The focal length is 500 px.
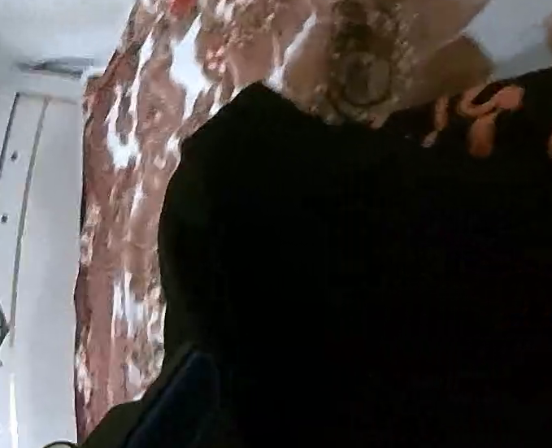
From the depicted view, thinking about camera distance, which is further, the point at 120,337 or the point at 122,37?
the point at 122,37

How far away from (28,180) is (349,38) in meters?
1.004

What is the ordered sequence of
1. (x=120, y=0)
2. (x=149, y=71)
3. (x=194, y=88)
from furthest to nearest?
(x=120, y=0) → (x=149, y=71) → (x=194, y=88)

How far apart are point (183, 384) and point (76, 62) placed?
1.160m

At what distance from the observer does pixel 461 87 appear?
22.9cm

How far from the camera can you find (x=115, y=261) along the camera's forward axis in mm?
790

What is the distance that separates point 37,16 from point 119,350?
0.673 m

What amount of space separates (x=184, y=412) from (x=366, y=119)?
0.752ft

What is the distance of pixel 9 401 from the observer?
101.3cm

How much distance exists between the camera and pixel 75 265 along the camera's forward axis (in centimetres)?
109.5

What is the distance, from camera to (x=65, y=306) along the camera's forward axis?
1072mm

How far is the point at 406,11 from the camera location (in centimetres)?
27.9

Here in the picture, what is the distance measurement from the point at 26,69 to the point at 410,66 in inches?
45.01

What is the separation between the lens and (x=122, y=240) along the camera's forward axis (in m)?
0.769

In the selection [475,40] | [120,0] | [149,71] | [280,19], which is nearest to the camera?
[475,40]

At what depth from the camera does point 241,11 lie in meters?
0.468

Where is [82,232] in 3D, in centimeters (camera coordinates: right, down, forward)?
(-43.0, 1.9, 104.0)

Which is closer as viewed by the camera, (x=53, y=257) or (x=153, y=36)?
(x=153, y=36)

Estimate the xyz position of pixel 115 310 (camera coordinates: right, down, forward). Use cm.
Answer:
(-26.7, 13.5, 77.7)

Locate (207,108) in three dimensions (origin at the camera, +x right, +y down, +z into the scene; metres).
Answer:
(-0.077, -0.121, 0.525)

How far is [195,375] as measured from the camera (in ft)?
0.374

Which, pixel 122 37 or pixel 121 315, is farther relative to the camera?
pixel 122 37

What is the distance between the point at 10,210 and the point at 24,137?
17.1cm
